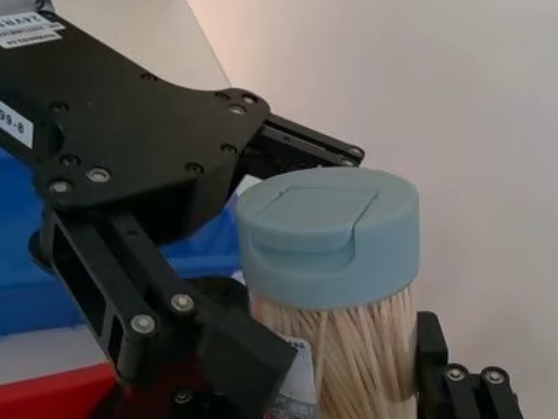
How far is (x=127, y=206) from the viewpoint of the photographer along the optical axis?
141 mm

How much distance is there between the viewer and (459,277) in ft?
1.38

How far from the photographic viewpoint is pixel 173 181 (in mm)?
147

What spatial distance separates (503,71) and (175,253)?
298mm

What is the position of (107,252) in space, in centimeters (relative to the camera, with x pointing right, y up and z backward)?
(-3.9, -0.9, -13.2)

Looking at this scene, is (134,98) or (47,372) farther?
(47,372)

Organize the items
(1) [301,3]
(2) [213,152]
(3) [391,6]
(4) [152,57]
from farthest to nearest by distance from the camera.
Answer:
(4) [152,57] → (1) [301,3] → (3) [391,6] → (2) [213,152]

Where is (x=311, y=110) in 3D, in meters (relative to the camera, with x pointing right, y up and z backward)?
(0.034, 0.102, -0.564)

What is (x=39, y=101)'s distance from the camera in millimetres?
158

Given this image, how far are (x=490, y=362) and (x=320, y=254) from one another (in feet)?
1.05

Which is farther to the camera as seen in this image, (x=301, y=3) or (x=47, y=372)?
(x=301, y=3)

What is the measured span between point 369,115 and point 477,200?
0.14 meters

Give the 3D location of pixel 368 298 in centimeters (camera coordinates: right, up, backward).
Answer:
(2.3, -2.2, -14.2)

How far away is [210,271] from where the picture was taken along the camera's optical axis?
39.9 cm

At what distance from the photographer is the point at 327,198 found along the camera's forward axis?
139 mm

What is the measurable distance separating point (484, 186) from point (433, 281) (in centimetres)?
9.2

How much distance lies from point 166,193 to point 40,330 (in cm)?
28.4

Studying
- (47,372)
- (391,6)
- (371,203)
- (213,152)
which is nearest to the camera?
(371,203)

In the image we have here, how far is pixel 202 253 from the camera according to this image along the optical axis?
0.47 metres

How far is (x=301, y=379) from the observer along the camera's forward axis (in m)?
0.14

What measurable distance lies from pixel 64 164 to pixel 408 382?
10.4 centimetres

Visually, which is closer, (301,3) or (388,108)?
(388,108)

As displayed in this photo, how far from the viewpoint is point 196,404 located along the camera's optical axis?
142 mm
